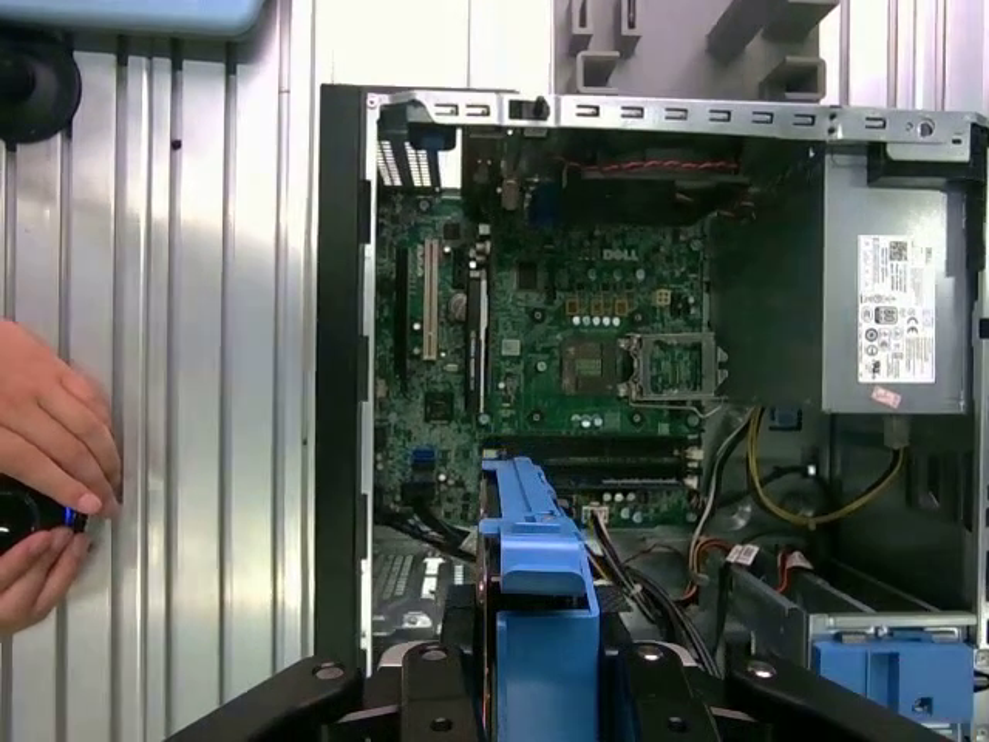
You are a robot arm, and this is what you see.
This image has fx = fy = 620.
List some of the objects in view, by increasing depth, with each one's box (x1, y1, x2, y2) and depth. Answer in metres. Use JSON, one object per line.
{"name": "black round object", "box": [0, 28, 82, 145], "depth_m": 0.445}
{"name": "green motherboard", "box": [374, 193, 706, 527], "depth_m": 0.453}

